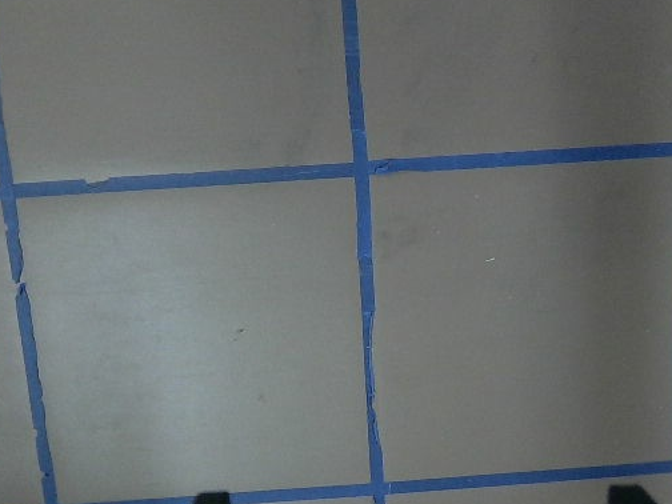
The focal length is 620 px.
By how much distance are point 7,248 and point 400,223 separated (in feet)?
0.90

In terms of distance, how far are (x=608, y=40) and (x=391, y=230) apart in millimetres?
197

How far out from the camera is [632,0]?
16.46 inches

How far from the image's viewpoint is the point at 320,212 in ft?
1.44

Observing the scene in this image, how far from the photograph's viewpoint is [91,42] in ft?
1.40

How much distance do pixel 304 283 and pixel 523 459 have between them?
0.696ft

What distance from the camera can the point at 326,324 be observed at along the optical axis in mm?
446

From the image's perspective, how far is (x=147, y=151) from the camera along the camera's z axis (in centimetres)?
43.5

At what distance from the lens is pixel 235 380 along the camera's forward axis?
0.45 m

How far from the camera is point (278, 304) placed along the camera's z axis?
0.45 m

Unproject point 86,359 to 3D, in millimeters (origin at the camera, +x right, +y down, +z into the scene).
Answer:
(-179, 77, 451)

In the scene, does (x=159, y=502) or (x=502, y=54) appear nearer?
(x=502, y=54)

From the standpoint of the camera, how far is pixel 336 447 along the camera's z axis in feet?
1.50

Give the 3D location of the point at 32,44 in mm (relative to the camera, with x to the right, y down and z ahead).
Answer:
(-201, -138, 428)

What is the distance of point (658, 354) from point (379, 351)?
207 mm

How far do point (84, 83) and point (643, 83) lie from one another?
0.38m

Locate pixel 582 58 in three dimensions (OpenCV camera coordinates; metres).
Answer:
(0.169, -0.133, 0.423)

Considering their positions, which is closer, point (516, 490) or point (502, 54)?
point (502, 54)

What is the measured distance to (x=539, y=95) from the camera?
426mm

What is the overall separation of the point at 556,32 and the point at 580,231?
13.8 centimetres
